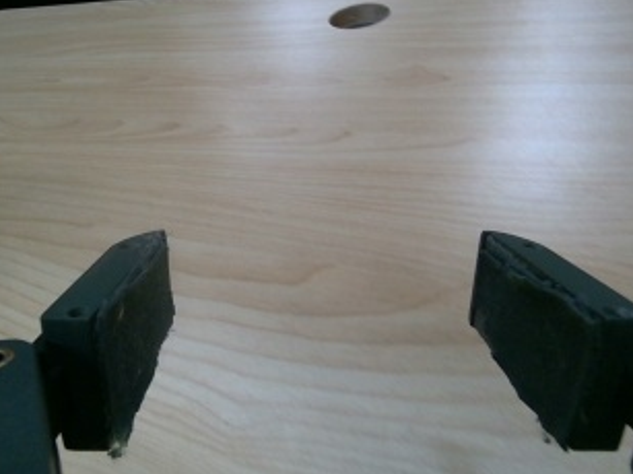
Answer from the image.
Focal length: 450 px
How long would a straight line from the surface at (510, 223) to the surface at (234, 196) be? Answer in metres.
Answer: about 0.133 metres
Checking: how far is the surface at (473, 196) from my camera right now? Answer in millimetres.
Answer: about 211 millimetres
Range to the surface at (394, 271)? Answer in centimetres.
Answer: about 18.8 centimetres
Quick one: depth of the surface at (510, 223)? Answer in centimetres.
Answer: about 19.7 centimetres
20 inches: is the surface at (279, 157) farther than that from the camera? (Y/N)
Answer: N
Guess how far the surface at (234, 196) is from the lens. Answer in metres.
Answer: about 0.235 metres
